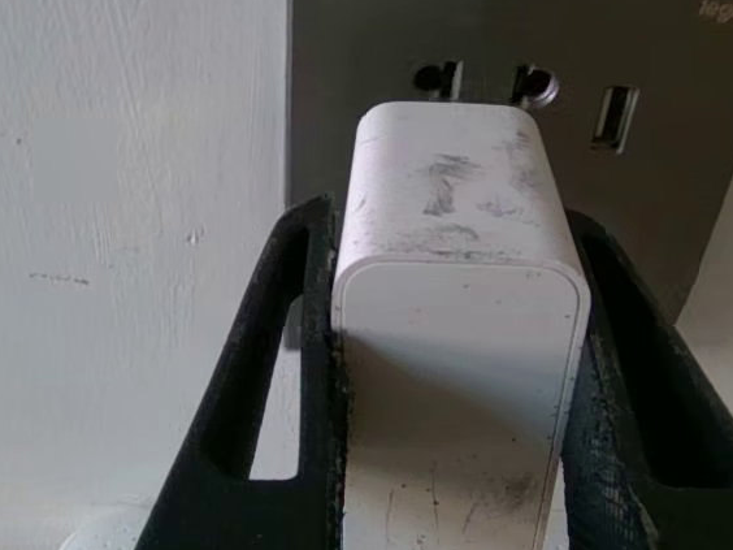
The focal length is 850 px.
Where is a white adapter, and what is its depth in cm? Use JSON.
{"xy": [460, 333], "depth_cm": 9.9}
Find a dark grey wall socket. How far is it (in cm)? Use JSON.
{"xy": [679, 124], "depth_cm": 15.9}
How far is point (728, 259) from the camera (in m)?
0.190
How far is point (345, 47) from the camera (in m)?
0.150
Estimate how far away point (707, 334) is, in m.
0.203
